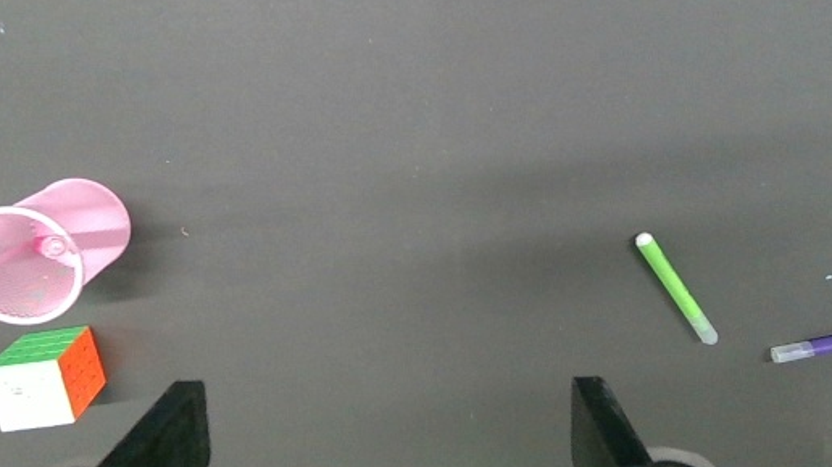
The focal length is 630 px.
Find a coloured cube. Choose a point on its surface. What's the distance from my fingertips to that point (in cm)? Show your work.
Where the fingertips would meet: at (391, 418), depth ≈ 16.4 cm
Coloured cube: at (45, 377), depth ≈ 50.0 cm
Forward = object depth − fingertip depth = 50.0 − 16.4 = 33.6 cm
Right of the fingertips ≈ -30.0 cm
Down from the fingertips ≈ 9.5 cm
Total distance = √(forward² + right² + down²) = √(33.6² + (-30.0)² + 9.5²) = 46.0 cm
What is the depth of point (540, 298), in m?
0.574
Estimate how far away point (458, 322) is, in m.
0.575
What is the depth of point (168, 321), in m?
0.559
